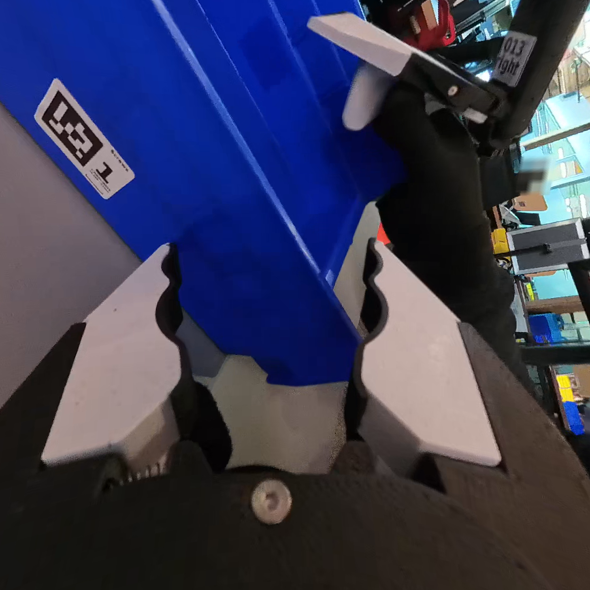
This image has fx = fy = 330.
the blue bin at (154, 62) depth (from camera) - 0.09 meters
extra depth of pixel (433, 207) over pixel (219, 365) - 0.06 meters
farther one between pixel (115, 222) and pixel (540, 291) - pixel (540, 291)
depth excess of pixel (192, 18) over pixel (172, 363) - 0.15 meters
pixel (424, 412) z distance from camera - 0.07 meters
